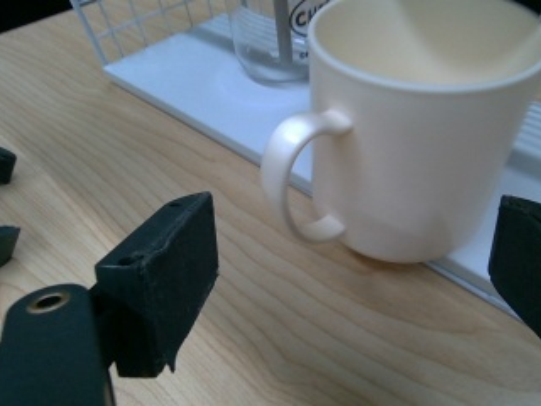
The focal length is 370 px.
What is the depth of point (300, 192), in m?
0.222
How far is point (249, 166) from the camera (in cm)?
24.0
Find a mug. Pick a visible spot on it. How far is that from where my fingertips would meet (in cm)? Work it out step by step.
Where the fingertips would meet: at (352, 231), depth ~ 11.2 cm
Mug: at (426, 127), depth ~ 11.8 cm
Ahead = object depth - fingertip depth = 11.8 - 11.2 = 0.6 cm
Right of the fingertips ~ 2.4 cm
Down from the fingertips ~ -3.3 cm
Straight-line distance = sqrt(ahead**2 + right**2 + down**2) = sqrt(0.6**2 + 2.4**2 + (-3.3)**2) = 4.1 cm
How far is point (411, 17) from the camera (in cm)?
16.1
